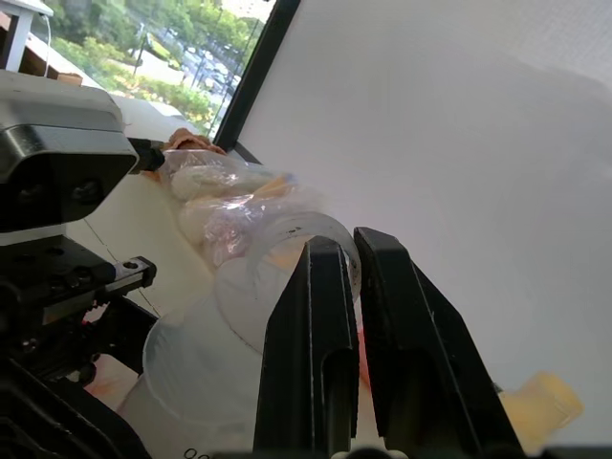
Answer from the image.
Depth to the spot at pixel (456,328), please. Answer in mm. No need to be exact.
65
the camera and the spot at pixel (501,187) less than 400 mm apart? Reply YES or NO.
NO
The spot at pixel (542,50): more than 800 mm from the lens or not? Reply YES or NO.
NO
